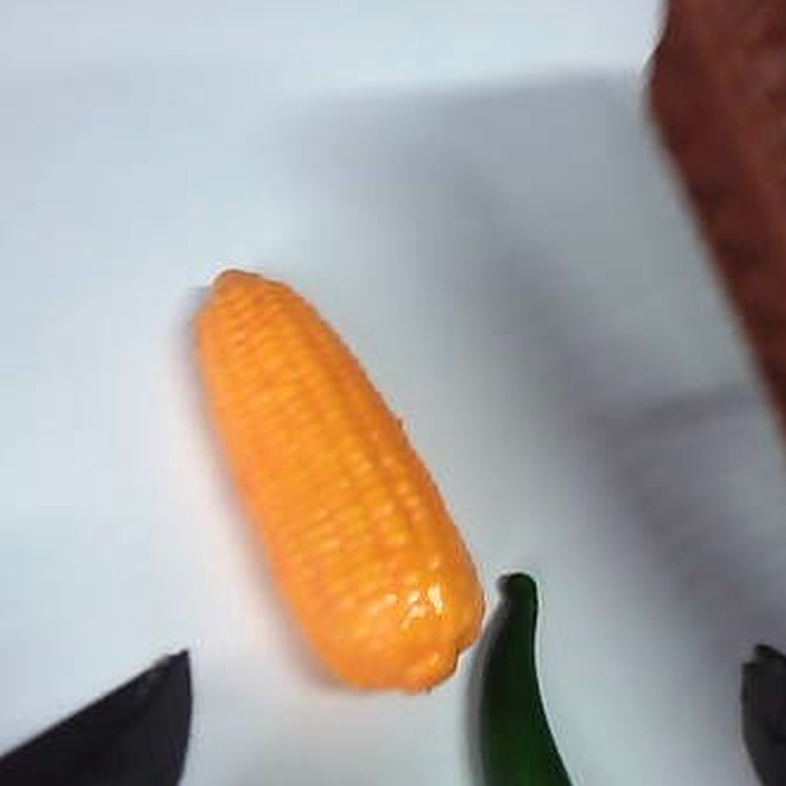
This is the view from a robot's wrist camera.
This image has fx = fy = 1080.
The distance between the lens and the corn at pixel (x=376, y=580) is 0.27 m.
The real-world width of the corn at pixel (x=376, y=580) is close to 0.05 m.
